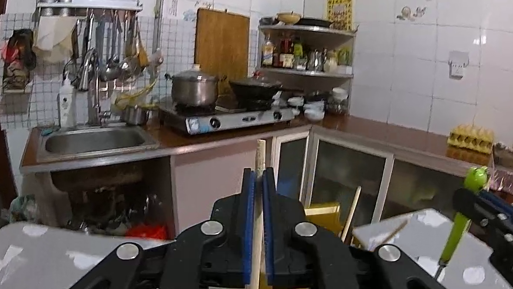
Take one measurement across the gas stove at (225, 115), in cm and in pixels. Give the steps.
Physical span ≈ 76.6 cm
Endpoints: (159, 116), (293, 115)
Apparent span = sqrt((293 - 159)^2 + (116 - 115)^2) = 134 px
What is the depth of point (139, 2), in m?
1.329
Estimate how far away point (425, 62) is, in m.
1.559
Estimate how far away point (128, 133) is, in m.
1.175
